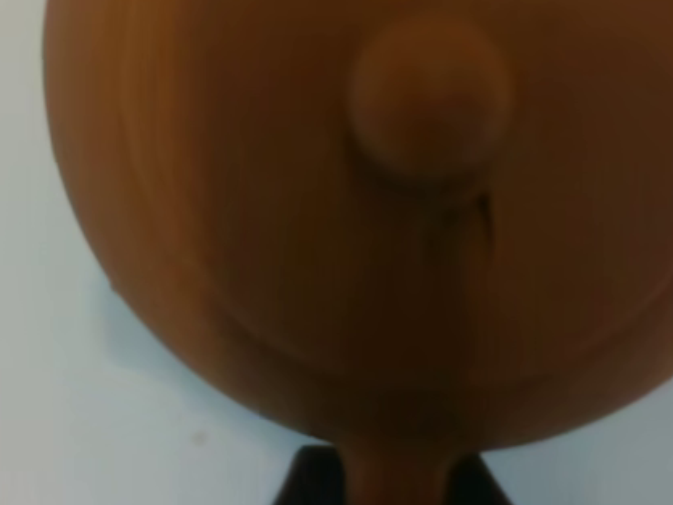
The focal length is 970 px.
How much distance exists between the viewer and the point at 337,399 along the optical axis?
9.5 cm

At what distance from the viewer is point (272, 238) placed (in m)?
0.090

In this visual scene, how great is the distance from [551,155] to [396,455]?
33 millimetres

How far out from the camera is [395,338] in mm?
91

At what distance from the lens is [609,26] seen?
84 mm

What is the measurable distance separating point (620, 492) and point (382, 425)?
139 millimetres

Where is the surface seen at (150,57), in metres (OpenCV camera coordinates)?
(-0.017, -0.018, 0.088)

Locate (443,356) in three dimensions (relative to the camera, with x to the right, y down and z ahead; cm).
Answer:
(1.0, 1.0, 9.2)

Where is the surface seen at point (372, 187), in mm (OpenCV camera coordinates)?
(3, -6, 88)

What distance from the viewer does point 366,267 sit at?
0.090 metres

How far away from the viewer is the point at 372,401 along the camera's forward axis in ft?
0.309

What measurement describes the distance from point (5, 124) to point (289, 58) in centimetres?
28.3

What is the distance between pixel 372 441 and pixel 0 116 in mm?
284

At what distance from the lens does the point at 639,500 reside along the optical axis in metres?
0.213

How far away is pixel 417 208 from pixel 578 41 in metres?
0.020

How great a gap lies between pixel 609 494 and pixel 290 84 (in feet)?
0.532

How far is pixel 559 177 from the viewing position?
0.286 feet

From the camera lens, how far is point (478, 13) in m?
0.084
